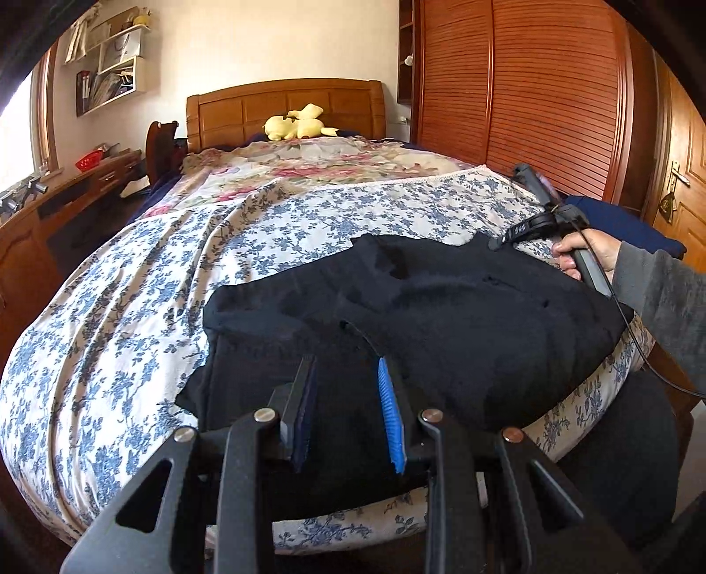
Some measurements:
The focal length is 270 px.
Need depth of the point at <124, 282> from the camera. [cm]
37.9
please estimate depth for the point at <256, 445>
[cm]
6.1
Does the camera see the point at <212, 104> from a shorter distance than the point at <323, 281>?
no
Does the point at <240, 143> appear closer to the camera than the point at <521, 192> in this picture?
no
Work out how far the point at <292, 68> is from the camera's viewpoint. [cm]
142.6
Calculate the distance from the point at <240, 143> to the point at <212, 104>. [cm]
38.6
